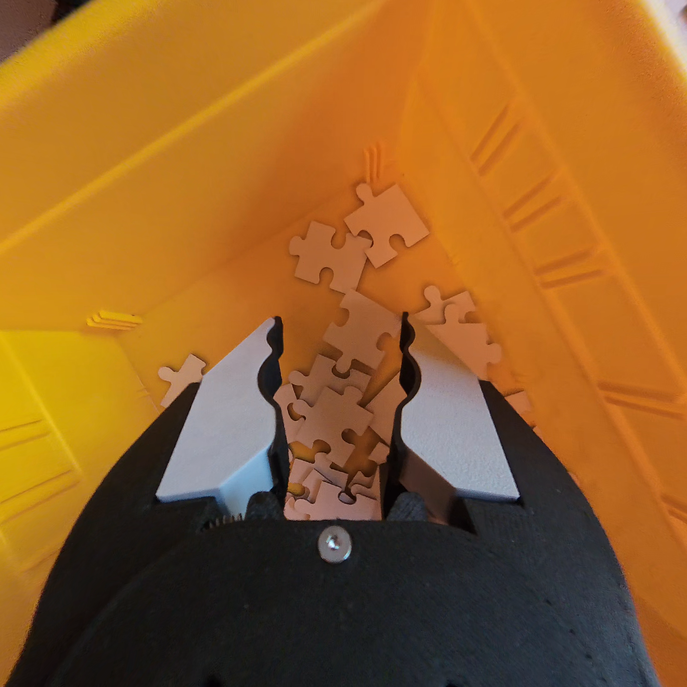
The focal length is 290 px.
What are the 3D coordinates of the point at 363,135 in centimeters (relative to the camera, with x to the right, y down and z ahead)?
(0.8, -8.8, 12.2)

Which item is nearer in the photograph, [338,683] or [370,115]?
[338,683]

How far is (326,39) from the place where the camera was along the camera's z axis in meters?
0.081

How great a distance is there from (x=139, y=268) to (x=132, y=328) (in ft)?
0.172

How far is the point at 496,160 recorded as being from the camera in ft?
0.307

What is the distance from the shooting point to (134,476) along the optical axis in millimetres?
65

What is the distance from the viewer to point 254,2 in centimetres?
6.7

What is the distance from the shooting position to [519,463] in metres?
0.067

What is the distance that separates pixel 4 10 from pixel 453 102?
26.1cm

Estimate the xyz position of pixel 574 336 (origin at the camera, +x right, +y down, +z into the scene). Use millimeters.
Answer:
(82, -2, 102)

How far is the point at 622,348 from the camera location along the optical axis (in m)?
0.088

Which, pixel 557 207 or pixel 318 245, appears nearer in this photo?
pixel 557 207

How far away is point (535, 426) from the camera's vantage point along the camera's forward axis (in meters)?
0.157

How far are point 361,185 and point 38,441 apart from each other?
180 mm

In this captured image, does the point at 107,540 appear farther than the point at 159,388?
No

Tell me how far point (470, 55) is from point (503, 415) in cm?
10.4

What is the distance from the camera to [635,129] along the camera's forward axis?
60 mm
